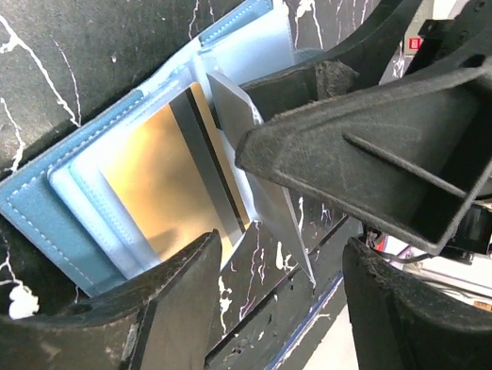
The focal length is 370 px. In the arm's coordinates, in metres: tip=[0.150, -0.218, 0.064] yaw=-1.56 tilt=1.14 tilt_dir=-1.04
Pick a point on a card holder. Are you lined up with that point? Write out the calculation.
Card holder: pixel (25, 199)
Spot straight below the gripper: (199, 221)
Error right in the picture ≈ -0.063 m
Error up in the picture ≈ 0.033 m
Picture right, in the arm's axes = (cos(yaw), sin(yaw)) = (cos(-1.56), sin(-1.56)) = (0.011, -1.000)
Picture up, in the arm's axes = (-sin(yaw), cos(yaw)) = (1.000, 0.011)
Move = error right * picture right + error up * picture up = -0.063 * (0.011, -1.000) + 0.033 * (1.000, 0.011) = (0.032, 0.063) m
Target = tip + move = (0.150, -0.218) + (0.032, 0.063) = (0.182, -0.155) m
Distance to move = sqrt(0.032^2 + 0.063^2) = 0.071 m
Lined up (within 0.02 m)? 0.071 >= 0.02, so no
